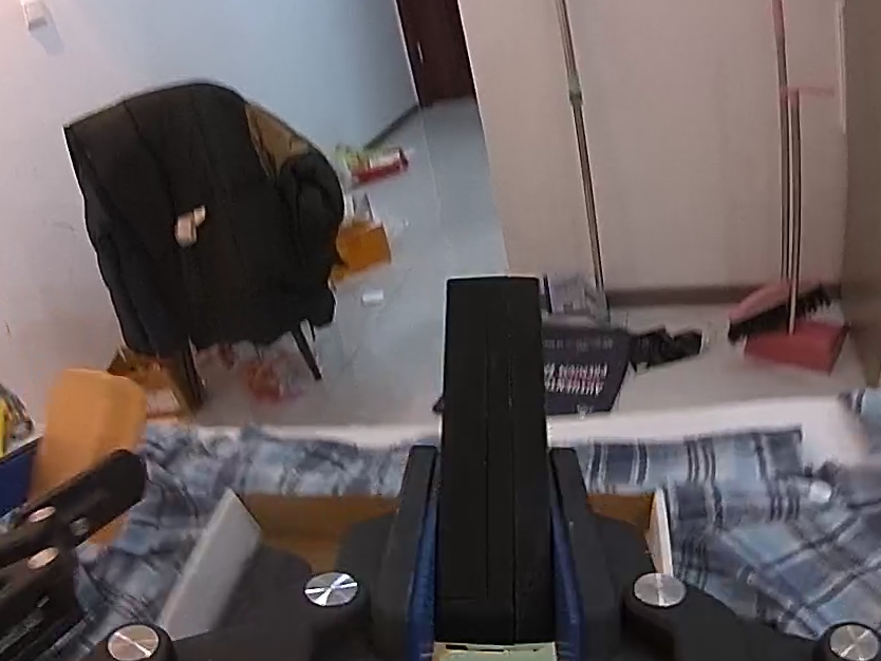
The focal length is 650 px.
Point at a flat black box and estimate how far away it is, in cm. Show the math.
Pixel: (490, 375)
Endpoints: (439, 460), (549, 460)
Span in the image = 549 - 439 = 110 px
Physical span ≈ 1.8 cm
Depth = focal length · physical span / span in the image = 650 · 1.8 / 110 = 10.6 cm
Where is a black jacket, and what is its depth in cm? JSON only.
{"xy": [199, 218], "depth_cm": 138.1}
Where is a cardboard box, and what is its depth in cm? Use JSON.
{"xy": [296, 512], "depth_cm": 34.7}
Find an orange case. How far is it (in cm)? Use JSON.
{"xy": [95, 427], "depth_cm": 19.7}
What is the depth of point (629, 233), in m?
1.707
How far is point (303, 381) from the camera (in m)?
1.859
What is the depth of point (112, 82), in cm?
189.0
